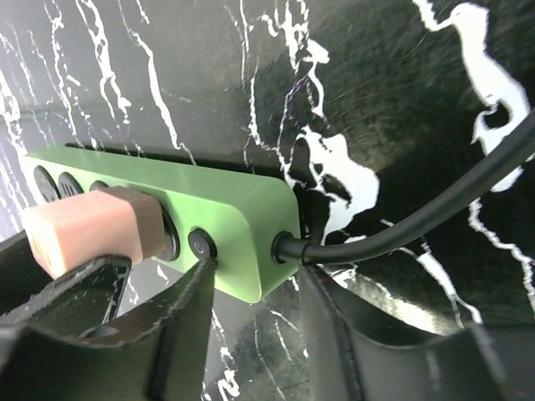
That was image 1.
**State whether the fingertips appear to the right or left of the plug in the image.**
Right

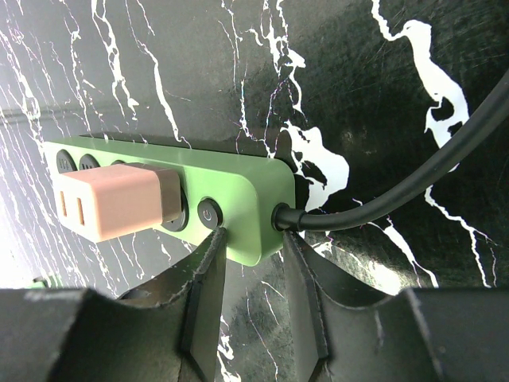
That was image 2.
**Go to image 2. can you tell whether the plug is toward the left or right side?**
Left

